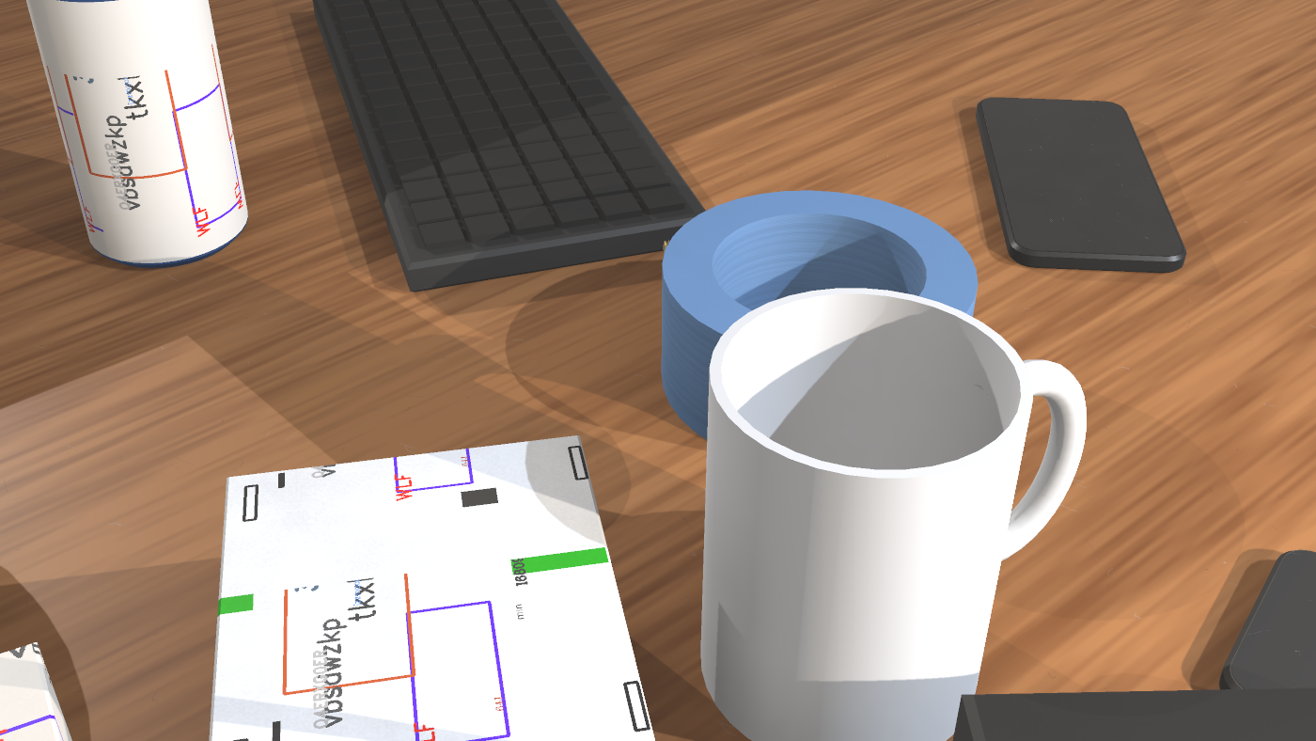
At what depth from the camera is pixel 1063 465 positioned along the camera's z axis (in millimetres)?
416

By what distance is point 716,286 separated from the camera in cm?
50.1

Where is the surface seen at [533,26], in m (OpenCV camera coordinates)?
(-0.066, -0.182, 0.765)

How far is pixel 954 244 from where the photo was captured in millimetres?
525

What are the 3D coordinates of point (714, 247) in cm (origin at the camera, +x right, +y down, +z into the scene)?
(2.1, -4.4, 52.2)

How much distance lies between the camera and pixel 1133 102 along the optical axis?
731mm

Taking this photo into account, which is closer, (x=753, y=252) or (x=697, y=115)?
(x=753, y=252)

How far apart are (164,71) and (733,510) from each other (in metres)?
0.319

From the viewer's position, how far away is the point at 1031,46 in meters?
0.788

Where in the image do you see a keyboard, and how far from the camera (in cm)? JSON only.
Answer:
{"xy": [497, 139], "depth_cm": 65.9}

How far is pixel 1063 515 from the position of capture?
0.477 m

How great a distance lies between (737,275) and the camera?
54.6 cm

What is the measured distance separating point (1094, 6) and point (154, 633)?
641 millimetres

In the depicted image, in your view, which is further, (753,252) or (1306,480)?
(753,252)

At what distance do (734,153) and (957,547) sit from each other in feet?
1.202

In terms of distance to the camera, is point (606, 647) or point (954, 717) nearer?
point (606, 647)

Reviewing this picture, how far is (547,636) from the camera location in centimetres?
34.2

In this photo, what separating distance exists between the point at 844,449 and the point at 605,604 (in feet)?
0.351
